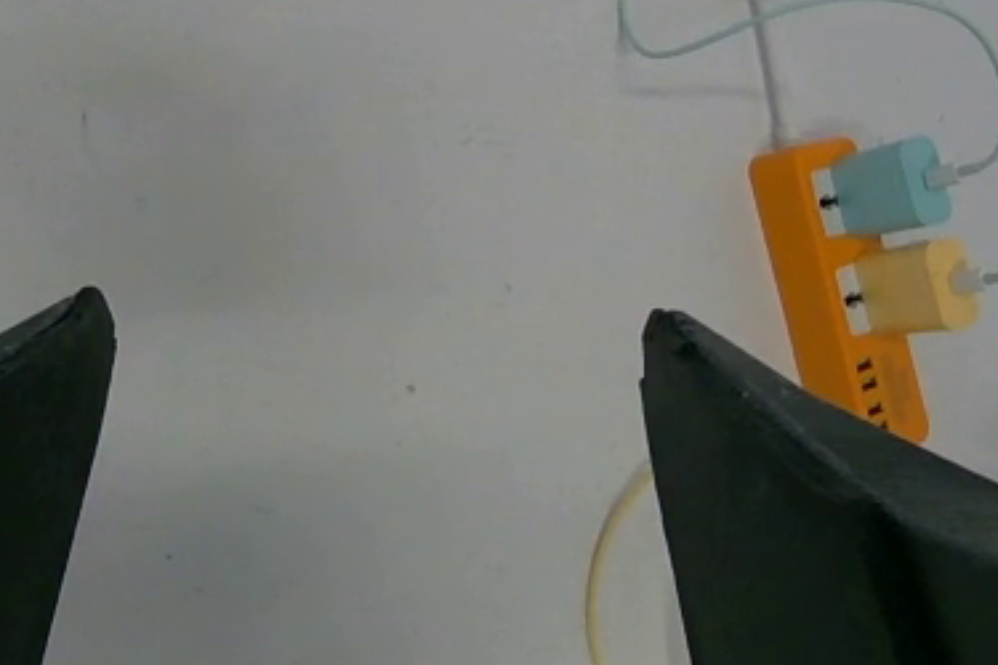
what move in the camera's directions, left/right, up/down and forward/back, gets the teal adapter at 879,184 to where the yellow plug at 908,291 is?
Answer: 0.011 m to the right, 0.051 m down, 0.007 m back.
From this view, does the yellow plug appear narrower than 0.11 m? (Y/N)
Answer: Y.
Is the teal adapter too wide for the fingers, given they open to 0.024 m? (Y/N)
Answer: Y.
